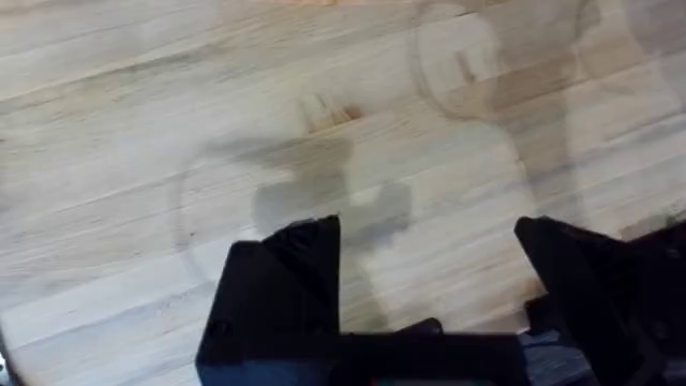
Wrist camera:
What depth would a depth sensor at the camera report for the point at (357, 284) (m)?
Answer: 0.520 m
The point at (91, 181) closer than the point at (605, 88)?
Answer: Yep
What distance is there between the point at (605, 88) and the point at (433, 110) (m)?
Answer: 0.260 m
From the camera's point of view, is the point at (86, 77) or the point at (456, 285) farther away?
Answer: The point at (456, 285)
camera to the point at (433, 110) distance pls
Use m.
Answer: 0.522 m
Please verify whether the lens is less than 0.98 m from the point at (163, 92).
Answer: Yep
What's the distance between the point at (91, 181) and the point at (456, 285) (m)?
Answer: 0.484 m
What's the spatial distance between the point at (86, 77) and the point at (163, 92) (m)?
Answer: 0.086 m
